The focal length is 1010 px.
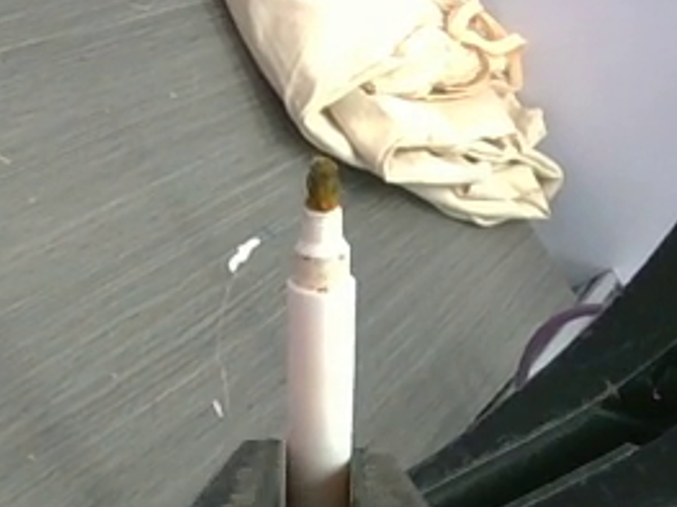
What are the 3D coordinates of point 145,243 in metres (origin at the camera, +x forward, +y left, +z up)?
(0.473, 0.090, 0.004)

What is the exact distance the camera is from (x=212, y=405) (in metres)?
0.46

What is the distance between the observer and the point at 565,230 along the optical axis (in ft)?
2.64

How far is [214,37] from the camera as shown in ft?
1.90

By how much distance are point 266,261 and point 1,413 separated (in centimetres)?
18.1

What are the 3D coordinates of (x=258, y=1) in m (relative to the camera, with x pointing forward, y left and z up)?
(0.576, 0.045, 0.139)

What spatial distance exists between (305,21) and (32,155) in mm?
189

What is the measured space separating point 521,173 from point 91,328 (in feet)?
1.22

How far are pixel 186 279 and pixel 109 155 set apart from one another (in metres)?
0.07

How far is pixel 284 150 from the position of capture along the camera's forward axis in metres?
0.58

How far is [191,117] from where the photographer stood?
0.54 meters

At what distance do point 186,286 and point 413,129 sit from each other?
18.9 centimetres

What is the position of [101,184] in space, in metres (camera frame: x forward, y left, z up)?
(0.470, 0.110, 0.031)

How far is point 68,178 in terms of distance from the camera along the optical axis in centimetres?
45.8

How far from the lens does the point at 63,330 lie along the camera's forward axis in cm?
41.8

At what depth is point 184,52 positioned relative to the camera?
0.56 m

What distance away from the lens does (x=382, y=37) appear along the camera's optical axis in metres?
0.59

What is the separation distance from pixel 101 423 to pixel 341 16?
0.28m
